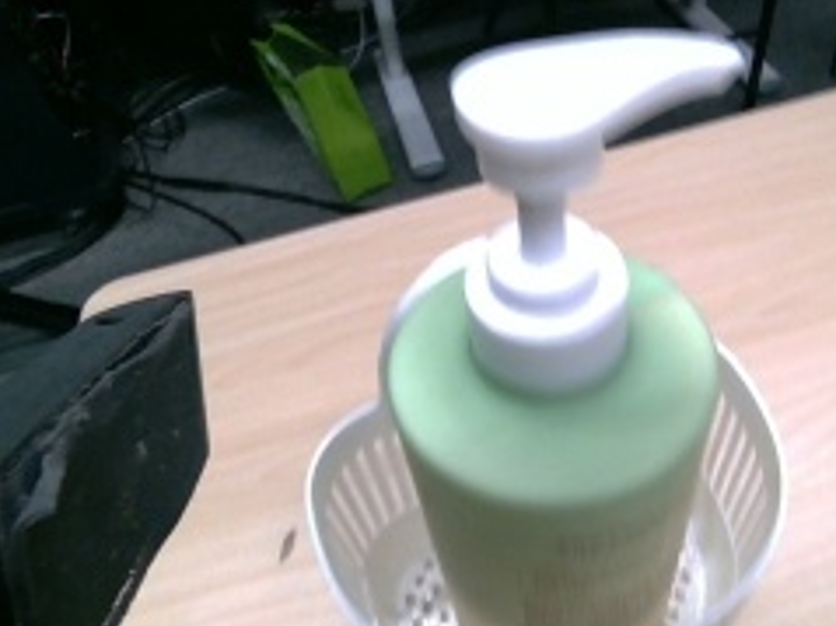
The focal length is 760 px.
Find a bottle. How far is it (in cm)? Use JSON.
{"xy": [547, 361], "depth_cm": 15.6}
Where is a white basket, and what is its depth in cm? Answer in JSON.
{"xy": [365, 522], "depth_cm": 30.3}
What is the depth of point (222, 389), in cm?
42.1
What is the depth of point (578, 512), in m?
0.157
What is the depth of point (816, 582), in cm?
31.7
